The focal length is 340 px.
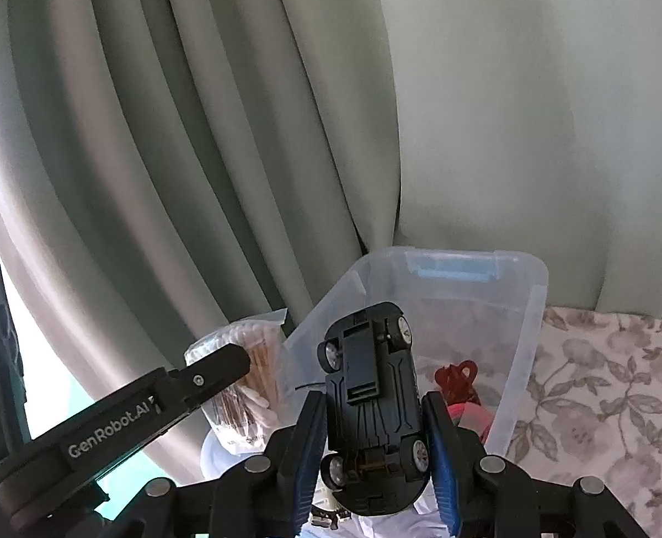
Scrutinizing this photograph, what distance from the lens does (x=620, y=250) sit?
286 millimetres

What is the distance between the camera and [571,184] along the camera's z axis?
28.5 cm

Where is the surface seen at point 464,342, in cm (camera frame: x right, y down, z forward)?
(16.4, 8.8, 38.7)

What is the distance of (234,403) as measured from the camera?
0.565 feet

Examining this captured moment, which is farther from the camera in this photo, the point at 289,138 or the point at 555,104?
the point at 289,138

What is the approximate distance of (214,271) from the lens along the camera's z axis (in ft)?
1.107

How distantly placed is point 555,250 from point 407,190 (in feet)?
0.643

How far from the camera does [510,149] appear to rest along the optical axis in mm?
296

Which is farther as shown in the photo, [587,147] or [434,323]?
[434,323]

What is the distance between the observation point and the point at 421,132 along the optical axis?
332 millimetres

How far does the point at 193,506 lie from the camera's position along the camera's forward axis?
0.063 m

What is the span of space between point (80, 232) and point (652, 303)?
63.6 cm

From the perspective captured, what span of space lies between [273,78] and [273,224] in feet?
0.566

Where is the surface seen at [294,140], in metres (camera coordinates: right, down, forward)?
(-0.046, -0.154, 0.385)

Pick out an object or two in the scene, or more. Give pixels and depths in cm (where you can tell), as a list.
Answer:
- clear plastic container [522,341]
- upturned black toy car [373,408]: 10.3 cm

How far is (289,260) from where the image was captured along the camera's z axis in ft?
1.340

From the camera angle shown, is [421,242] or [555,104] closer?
[555,104]

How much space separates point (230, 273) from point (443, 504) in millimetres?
317
